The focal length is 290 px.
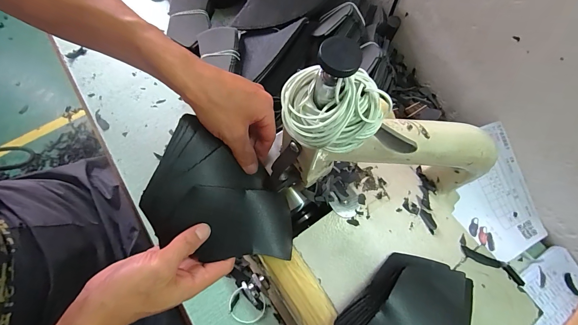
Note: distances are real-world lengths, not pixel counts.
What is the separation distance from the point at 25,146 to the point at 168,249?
1.344m

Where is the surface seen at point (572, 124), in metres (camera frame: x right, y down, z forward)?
(0.354, -0.047, 0.363)

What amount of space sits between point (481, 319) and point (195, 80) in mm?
384

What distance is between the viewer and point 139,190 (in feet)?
1.568

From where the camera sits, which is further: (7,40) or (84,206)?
(7,40)

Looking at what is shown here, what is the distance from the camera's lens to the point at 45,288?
13.09 inches

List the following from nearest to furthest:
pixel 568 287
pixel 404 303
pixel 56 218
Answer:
pixel 404 303
pixel 56 218
pixel 568 287

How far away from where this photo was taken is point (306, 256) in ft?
1.063

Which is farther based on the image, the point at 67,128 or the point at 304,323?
the point at 67,128

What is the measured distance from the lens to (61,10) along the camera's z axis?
255 millimetres

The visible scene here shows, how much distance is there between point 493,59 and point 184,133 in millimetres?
423

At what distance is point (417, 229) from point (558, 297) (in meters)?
0.301

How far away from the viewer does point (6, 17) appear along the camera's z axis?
54.70 inches

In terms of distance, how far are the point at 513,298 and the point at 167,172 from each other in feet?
1.304

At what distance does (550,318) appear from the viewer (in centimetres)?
42.8

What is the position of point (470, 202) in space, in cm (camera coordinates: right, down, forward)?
(29.6, 6.4, 47.3)

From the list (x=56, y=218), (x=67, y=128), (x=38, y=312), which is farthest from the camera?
(x=67, y=128)

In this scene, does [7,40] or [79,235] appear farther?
[7,40]

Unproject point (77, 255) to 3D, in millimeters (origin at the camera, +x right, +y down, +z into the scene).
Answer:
(-277, 121, 380)

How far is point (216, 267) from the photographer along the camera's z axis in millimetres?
300

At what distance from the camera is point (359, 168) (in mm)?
363

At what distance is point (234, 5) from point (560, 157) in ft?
2.039

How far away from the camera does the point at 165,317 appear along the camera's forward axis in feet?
1.429
